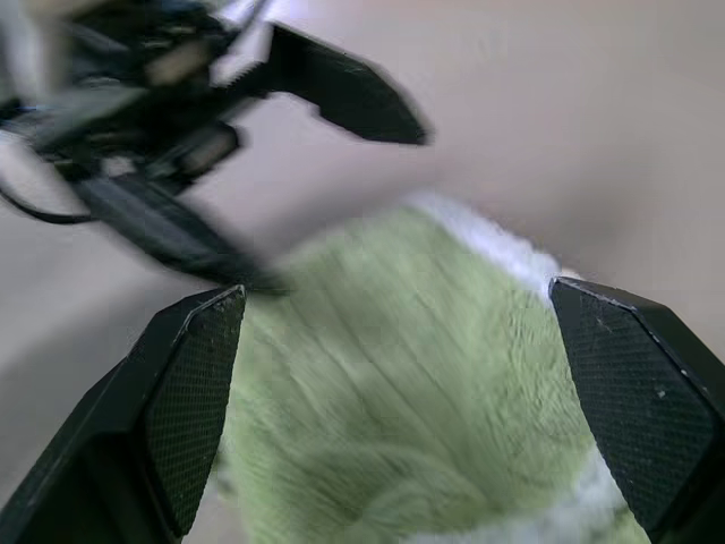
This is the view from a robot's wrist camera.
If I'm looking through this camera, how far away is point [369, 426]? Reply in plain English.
166 mm from the camera.
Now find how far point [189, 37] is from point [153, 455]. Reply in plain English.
Approximately 134 mm.
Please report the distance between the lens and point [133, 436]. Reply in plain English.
57 mm.
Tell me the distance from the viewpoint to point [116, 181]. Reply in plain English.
Estimated at 128 mm.
